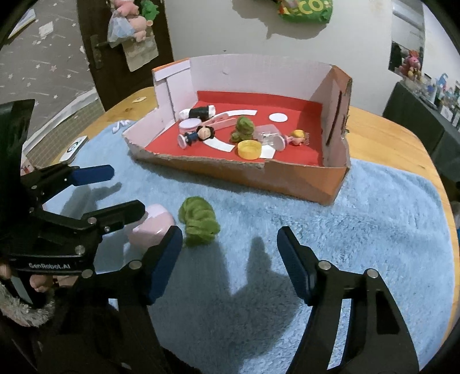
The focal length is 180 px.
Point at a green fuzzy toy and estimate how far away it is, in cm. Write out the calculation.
Position in the image: (197, 213)
Endpoints: (185, 224), (215, 215)
Apparent span = √((215 - 185)² + (224 - 215)²) = 31 px
True span ≈ 2.7 cm
Depth = focal length × true span / apparent span = 180 × 2.7 / 31 = 15.7 cm
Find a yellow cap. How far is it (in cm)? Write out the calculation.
Position in the image: (249, 150)
Endpoints: (237, 149), (261, 149)
Apparent span = 261 - 237 = 24 px
True span ≈ 2.9 cm
Depth = focal length × true span / apparent span = 180 × 2.9 / 24 = 21.8 cm
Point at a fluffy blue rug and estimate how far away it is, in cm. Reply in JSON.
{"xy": [230, 313], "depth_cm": 11.2}
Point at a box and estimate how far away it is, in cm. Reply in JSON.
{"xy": [313, 92], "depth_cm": 25.8}
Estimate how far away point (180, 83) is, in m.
0.299
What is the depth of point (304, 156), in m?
0.211
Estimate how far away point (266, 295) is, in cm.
11.9
